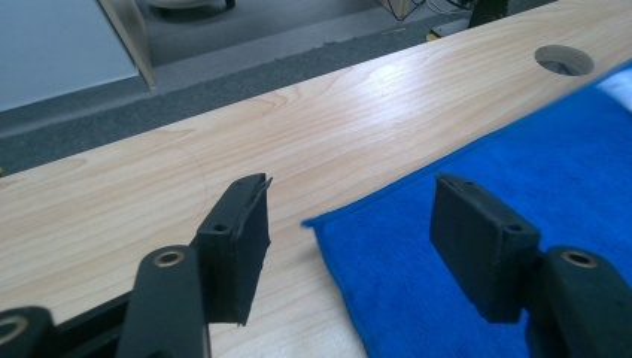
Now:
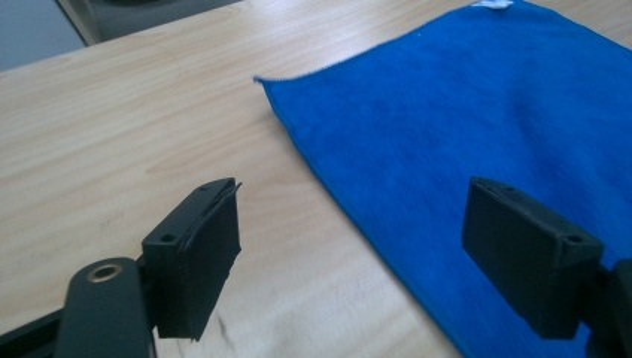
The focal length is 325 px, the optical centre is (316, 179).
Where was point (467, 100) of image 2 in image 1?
hidden
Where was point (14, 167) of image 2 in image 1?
out of view
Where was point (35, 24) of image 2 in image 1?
[89, 45]
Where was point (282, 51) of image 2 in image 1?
[334, 173]
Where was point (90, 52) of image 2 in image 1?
[108, 153]
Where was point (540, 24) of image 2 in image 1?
out of view
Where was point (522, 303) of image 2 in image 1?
on the gripper
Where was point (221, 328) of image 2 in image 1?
out of view
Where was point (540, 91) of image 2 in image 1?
out of view
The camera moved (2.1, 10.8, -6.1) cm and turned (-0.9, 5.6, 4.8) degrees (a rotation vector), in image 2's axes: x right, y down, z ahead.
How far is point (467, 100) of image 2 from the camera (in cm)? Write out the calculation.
Same point in image 1: hidden, so can't triangulate
Estimated depth ≈ 24.5 cm
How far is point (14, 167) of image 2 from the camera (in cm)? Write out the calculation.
Same point in image 1: out of view, so can't triangulate
Estimated depth ≈ 22.0 cm
